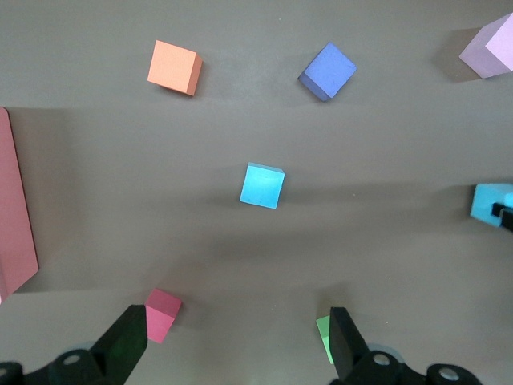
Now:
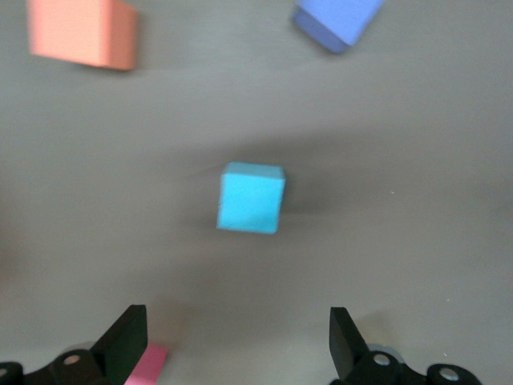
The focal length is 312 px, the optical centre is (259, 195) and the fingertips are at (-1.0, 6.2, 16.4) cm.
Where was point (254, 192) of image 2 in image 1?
[265, 180]
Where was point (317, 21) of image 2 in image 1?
[313, 81]
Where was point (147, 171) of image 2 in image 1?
[194, 161]
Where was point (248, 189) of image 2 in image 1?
[261, 177]
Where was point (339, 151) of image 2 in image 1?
[321, 163]
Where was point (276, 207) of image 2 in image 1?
[278, 192]
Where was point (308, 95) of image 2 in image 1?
[304, 125]
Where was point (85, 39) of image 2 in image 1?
[178, 76]
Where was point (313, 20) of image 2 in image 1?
[311, 81]
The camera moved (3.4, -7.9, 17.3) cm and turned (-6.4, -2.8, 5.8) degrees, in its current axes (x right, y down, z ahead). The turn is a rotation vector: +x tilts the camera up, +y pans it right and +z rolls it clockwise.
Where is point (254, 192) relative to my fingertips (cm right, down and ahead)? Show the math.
Match in image 1: (265, 180)
Lens distortion: small
Without the rotation = (265, 180) rotated by (6.4, 2.8, -5.8) degrees = (277, 143)
Disparity in y = 143 - 192 = -49 px
Pixels from centre = 143 - 195 = -52 px
Depth = (focal length * move down - pixels from centre * move ahead) / disparity = (312 * (-7.9) - (-52) * 17.3) / (-49) = (-2464.8 - (-899.6)) / (-49) = -1565.2 / (-49) = 31.9 cm
Right of the camera = (x - centre x) * depth / focal length = (254 - 259) * 31.9 / 312 = -0.5 cm
Down from the camera = (y - centre y) * depth / focal length = (192 - 195) * 31.9 / 312 = -0.3 cm
Offset = (right, down, depth) - fingertips = (-0.5, -0.3, 31.9) - (-1.0, 6.2, 16.4) = (0.5, -6.5, 15.5) cm
Between the fingers? no
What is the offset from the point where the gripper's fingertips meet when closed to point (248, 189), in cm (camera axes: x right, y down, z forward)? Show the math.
Match in image 1: (261, 177)
Lens distortion: small
Without the rotation = (261, 177) rotated by (6.4, 2.8, -5.8) degrees = (273, 141)
Disparity in y = 141 - 189 = -48 px
Pixels from centre = 141 - 195 = -54 px
Depth = (focal length * move down - pixels from centre * move ahead) / disparity = (312 * (-7.9) - (-54) * 17.3) / (-48) = (-2464.8 - (-934.2)) / (-48) = -1530.6 / (-48) = 31.9 cm
Right of the camera = (x - centre x) * depth / focal length = (248 - 259) * 31.9 / 312 = -1.1 cm
Down from the camera = (y - centre y) * depth / focal length = (189 - 195) * 31.9 / 312 = -0.6 cm
Offset = (right, down, depth) - fingertips = (-1.1, -0.6, 31.9) - (-1.0, 6.2, 16.4) = (-0.1, -6.8, 15.5) cm
Between the fingers? no
